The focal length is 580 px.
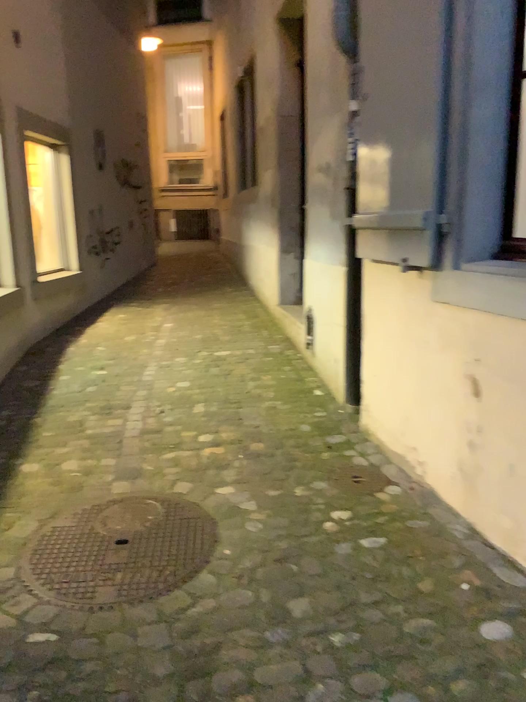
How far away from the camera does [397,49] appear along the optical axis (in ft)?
7.48

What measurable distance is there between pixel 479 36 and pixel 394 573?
1850 mm

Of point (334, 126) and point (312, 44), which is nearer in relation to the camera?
point (312, 44)

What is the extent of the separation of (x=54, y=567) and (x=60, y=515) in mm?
349

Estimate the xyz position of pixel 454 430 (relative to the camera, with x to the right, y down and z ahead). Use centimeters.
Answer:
(75, 34, 227)

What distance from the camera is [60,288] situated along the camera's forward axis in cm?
489

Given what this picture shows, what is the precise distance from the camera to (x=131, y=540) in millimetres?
2174

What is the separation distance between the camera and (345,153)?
3439 millimetres

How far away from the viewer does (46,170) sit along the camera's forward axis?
4.55 meters

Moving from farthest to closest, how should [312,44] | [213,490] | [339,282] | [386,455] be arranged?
[339,282] → [312,44] → [386,455] → [213,490]

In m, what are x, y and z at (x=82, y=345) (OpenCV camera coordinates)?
(-1.40, 0.02, 4.52)

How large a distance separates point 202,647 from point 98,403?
2.04 metres

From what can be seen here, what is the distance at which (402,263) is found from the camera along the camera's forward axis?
241 cm

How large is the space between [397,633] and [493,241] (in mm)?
1398

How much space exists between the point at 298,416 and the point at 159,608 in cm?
156

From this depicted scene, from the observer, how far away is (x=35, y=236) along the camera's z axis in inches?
176

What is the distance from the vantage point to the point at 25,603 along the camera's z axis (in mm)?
1847

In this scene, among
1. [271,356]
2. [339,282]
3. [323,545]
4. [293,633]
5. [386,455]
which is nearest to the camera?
[293,633]

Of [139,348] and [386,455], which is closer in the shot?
[386,455]

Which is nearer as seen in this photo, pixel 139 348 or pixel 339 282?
pixel 339 282

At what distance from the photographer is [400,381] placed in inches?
104

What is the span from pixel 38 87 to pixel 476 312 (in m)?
3.87

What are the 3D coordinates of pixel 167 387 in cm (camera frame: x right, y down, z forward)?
(-60, 28, 370)
